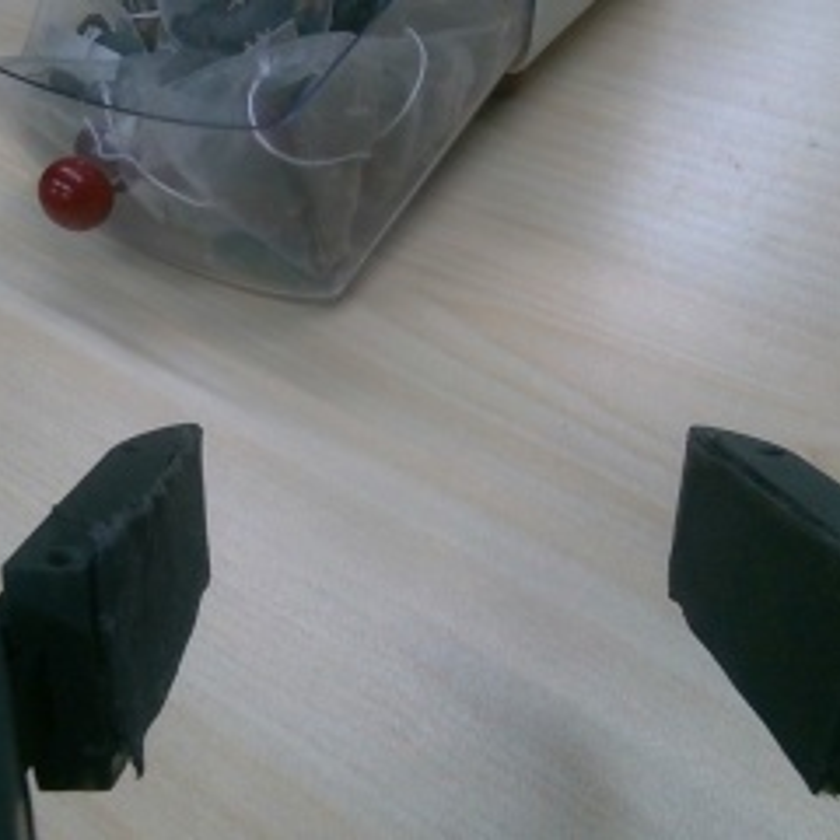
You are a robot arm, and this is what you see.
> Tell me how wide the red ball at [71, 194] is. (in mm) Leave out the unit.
17
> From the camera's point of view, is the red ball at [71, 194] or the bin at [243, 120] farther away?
red ball
